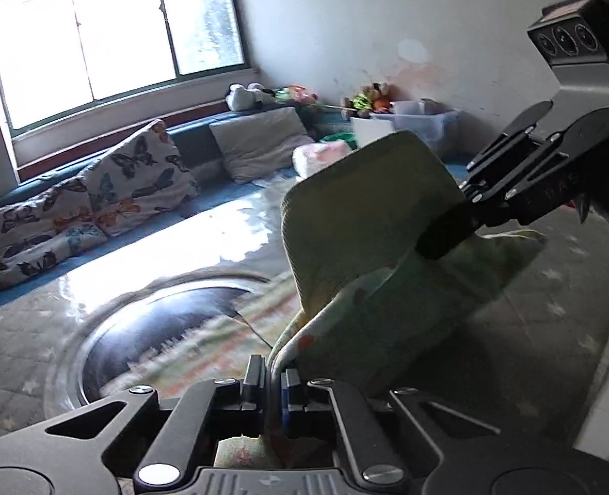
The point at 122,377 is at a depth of 33.6 cm.
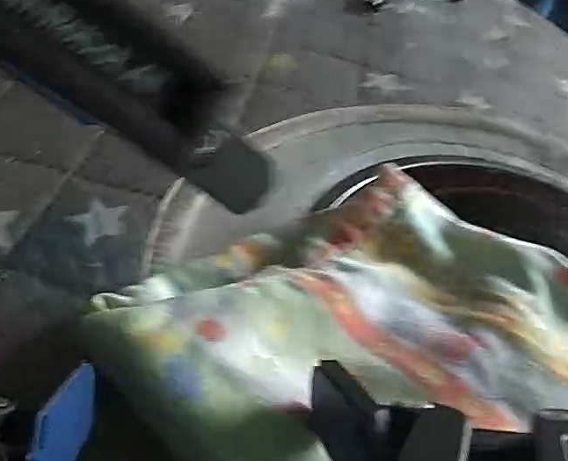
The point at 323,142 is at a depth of 30.6 cm.
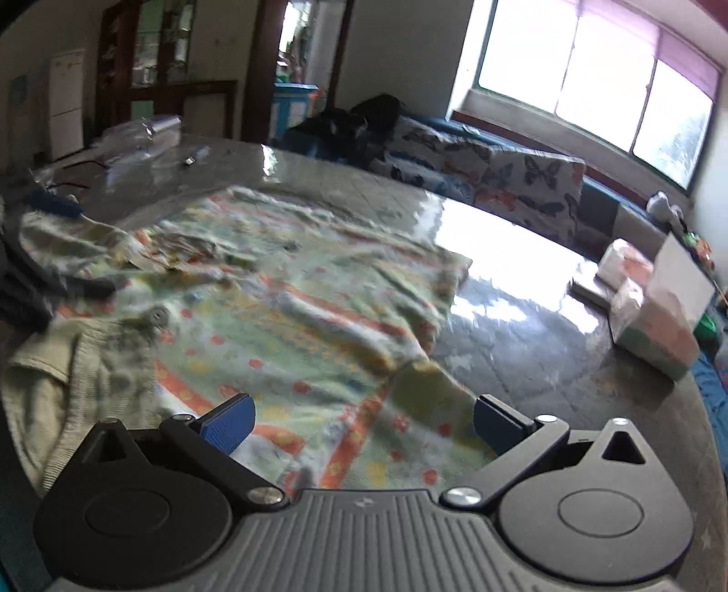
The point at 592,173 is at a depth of 172.0 cm.
